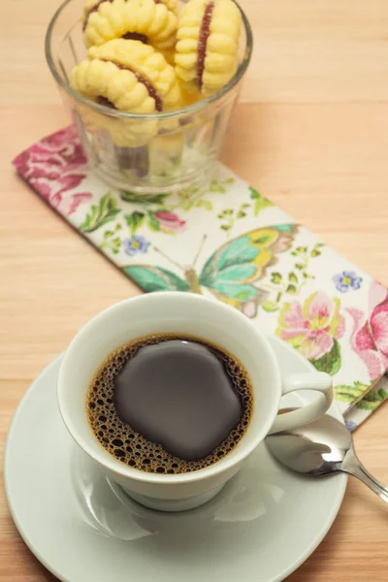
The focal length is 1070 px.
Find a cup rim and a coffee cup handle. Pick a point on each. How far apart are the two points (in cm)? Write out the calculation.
Cup rim: pixel (168, 477), depth ≈ 37.8 cm
Coffee cup handle: pixel (309, 408), depth ≈ 40.9 cm
Difference across the image ≈ 5.8 cm
Depth difference = 40.9 - 37.8 = 3.1 cm
Total distance = sqrt(difference across the image^2 + depth difference^2) = sqrt(5.8^2 + 3.1^2) = 6.6 cm
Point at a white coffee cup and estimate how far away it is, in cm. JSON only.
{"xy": [206, 329], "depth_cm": 43.3}
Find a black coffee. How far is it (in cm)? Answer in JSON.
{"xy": [169, 404], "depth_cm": 42.8}
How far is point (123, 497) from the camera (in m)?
0.426
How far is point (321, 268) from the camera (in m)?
0.512
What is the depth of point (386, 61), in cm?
62.0
